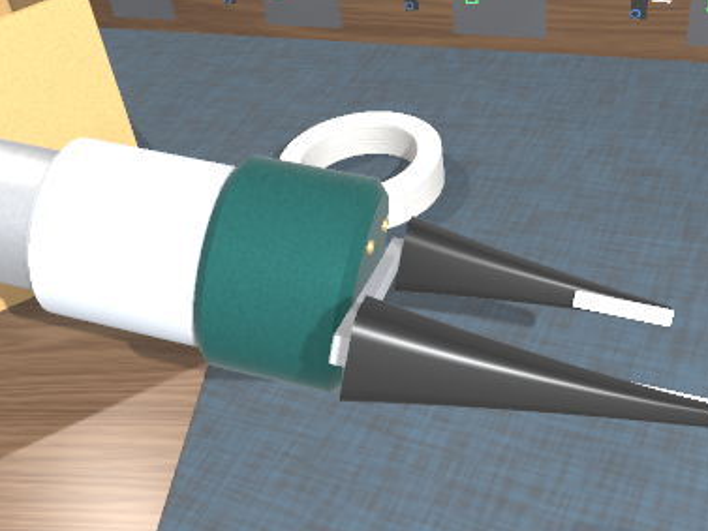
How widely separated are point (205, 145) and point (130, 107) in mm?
105

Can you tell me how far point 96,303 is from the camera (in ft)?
1.077

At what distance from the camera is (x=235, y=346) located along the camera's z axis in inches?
12.50

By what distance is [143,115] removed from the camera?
29.81 inches

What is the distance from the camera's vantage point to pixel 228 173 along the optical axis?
334mm

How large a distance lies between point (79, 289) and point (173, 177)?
0.052m

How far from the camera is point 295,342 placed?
1.017 feet

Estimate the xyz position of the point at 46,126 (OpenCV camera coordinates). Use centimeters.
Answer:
(-17.7, -8.0, 53.8)

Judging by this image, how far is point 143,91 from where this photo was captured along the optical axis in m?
0.790

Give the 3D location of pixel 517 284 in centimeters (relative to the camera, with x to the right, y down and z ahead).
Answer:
(6.4, 0.8, 37.8)

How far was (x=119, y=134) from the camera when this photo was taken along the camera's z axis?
56.3cm

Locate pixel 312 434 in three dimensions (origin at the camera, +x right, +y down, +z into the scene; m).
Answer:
(-0.021, 0.084, 0.469)

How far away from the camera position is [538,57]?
28.74 inches

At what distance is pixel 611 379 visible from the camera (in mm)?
281
